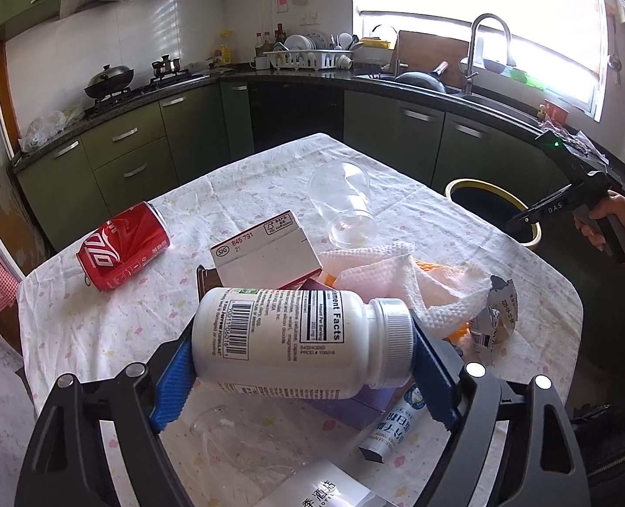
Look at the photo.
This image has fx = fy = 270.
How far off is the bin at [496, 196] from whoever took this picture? 0.523 meters
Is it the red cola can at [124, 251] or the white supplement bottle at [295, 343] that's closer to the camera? the white supplement bottle
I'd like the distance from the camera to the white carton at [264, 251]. 0.141 meters
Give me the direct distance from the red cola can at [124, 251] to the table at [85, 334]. 0.106 meters
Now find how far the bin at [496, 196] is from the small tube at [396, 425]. 0.597 meters
